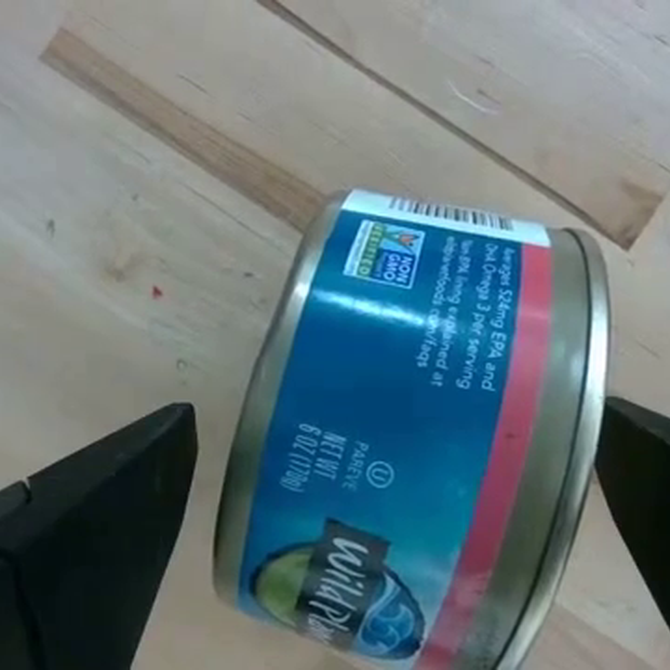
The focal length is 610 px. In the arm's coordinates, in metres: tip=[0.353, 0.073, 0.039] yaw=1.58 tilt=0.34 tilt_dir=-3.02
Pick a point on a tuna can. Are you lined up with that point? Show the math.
Tuna can: at (421, 419)
Going straight down, the gripper lands at: (409, 434)
Gap right in the image ≈ 0.000 m
Gap up in the image ≈ 0.008 m
Image right, in the arm's axes = (cos(yaw), sin(yaw)) = (cos(1.58), sin(1.58)) = (-0.009, 1.000)
Image up, in the arm's axes = (-sin(yaw), cos(yaw)) = (-1.000, -0.009)
Move = gap right × image right + gap up × image up = 0.000 × (-0.009, 1.000) + 0.008 × (-1.000, -0.009) = (-0.008, 0.000) m
Target = tip + move = (0.353, 0.073) + (-0.008, 0.000) = (0.345, 0.073) m
Length of the move = √((-0.008)² + 0.000²) = 0.008 m
Lined up (within 0.02 m)? 0.008 < 0.02, so yes
